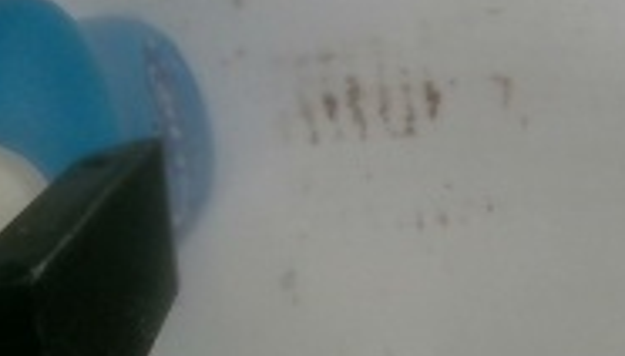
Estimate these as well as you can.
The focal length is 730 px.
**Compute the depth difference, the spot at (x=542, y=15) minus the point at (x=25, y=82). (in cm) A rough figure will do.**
16

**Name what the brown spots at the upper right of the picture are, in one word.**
Marks

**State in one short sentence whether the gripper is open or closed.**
I can't tell, because only one dark finger-like part is visible at the lower left.

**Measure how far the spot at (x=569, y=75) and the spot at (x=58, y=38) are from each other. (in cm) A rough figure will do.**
23

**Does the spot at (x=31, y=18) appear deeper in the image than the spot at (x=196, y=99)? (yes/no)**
no

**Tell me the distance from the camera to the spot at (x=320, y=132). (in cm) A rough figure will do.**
32

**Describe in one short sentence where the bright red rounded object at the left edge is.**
The rounded object at the upper left edge is blue, not red.

